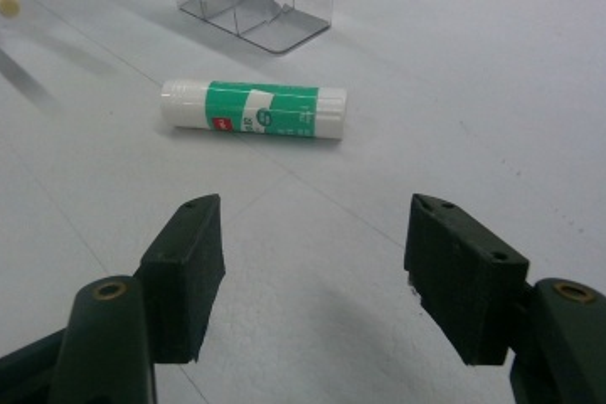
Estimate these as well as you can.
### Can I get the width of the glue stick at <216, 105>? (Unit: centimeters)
2.4 cm

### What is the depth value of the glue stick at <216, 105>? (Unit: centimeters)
18.6 cm

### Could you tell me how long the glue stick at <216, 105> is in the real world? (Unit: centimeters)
9.5 cm

